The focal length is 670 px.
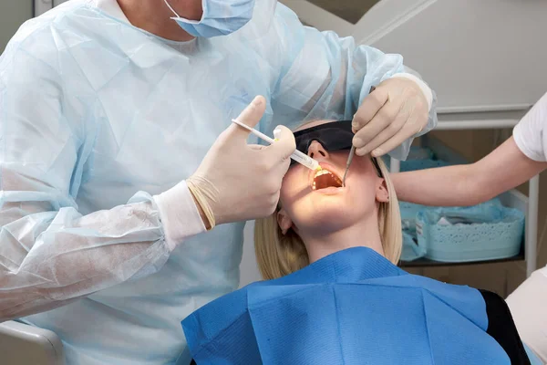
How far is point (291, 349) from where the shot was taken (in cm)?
129

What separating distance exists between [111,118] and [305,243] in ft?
1.81

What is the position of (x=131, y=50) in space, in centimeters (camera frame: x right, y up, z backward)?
(-26, 24, -124)

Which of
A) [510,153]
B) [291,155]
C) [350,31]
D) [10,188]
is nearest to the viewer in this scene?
[10,188]

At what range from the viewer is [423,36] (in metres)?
2.19

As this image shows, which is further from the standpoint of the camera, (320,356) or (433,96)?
(433,96)

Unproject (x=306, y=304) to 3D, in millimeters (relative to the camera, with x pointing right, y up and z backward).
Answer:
(65, -239, -1319)

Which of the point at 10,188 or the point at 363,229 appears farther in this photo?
the point at 363,229

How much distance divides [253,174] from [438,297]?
48cm

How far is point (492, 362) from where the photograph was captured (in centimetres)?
129

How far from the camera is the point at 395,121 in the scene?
1.40 metres

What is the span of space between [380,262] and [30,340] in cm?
70

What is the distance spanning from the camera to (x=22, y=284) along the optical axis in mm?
1067

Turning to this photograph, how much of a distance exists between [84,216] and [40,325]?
312 mm

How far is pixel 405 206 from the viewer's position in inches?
99.6

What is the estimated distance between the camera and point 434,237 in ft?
7.70

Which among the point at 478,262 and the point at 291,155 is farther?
the point at 478,262

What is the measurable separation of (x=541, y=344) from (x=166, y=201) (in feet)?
3.67

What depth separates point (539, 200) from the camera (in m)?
2.83

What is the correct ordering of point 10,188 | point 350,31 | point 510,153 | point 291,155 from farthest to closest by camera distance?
point 350,31 > point 510,153 > point 291,155 > point 10,188

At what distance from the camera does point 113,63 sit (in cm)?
123

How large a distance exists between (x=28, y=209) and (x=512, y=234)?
5.79ft

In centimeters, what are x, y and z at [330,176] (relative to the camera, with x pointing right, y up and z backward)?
(13, 1, -148)
